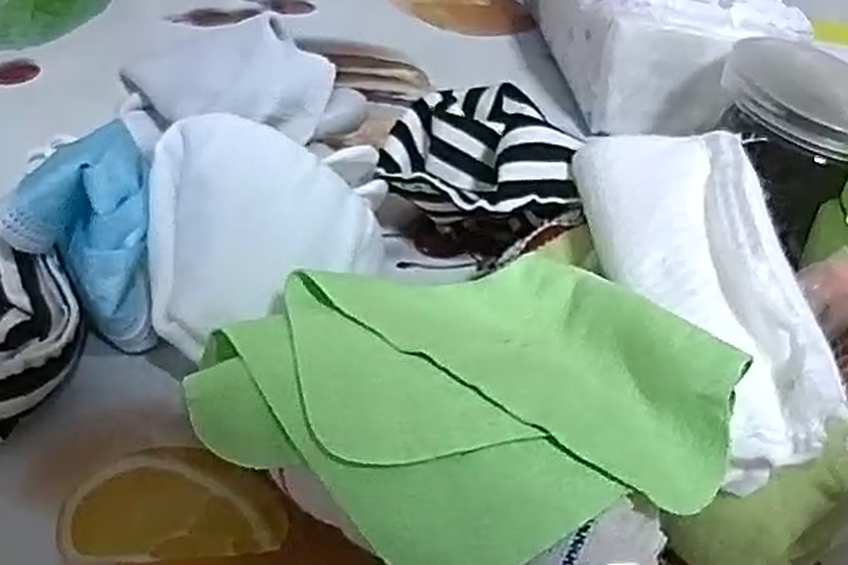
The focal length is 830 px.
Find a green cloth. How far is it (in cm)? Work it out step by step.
Location: (477, 402)
Opposite edges: (271, 303), (659, 515)
Apparent span = sqrt((659 - 271)^2 + (515 - 303)^2) = 442 px
Actual span: about 8.6 cm
Depth = focal length * actual span / apparent span = 830 * 8.6 / 442 = 16.1 cm
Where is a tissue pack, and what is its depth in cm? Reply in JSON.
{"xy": [654, 11], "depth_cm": 28.0}
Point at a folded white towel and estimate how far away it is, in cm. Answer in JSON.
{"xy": [705, 252], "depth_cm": 19.0}
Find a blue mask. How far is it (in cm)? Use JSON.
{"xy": [92, 225], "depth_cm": 19.2}
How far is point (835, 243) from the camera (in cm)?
23.5
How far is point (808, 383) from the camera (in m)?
0.168
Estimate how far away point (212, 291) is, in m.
0.188
